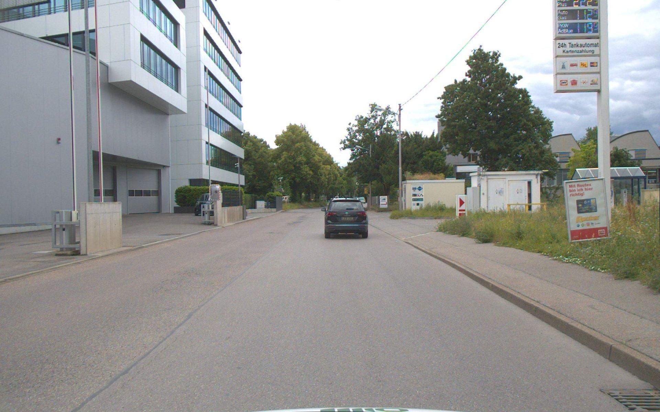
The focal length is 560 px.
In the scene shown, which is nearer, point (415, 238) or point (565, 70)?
point (565, 70)

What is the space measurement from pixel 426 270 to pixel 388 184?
204 feet

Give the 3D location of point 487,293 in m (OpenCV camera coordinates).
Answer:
(2.52, 1.43, 9.20)

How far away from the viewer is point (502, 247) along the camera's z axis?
49.4 feet

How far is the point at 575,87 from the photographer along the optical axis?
1538 cm

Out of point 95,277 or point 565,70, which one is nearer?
point 95,277

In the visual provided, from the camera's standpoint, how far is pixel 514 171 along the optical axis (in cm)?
4230

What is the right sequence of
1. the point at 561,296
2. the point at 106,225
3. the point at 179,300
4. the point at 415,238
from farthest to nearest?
the point at 415,238 > the point at 106,225 > the point at 179,300 > the point at 561,296

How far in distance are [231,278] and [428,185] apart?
120ft

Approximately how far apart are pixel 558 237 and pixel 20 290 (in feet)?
39.1

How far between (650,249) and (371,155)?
64.3m

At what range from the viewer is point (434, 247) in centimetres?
1663

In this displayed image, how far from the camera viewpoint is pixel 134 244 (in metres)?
19.4

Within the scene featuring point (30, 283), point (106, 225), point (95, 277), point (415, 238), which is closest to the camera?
point (30, 283)

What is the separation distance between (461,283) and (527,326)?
3.23 m

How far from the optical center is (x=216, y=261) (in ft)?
47.3

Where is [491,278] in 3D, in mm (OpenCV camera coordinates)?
(2812, 1307, 10036)

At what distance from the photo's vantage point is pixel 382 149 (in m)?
73.1

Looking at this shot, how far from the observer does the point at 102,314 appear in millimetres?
7651

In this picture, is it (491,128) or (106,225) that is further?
(491,128)

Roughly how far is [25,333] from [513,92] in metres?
47.4

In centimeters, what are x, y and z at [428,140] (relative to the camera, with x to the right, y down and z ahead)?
(1068, -687, 6399)

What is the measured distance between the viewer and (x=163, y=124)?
45.9 meters
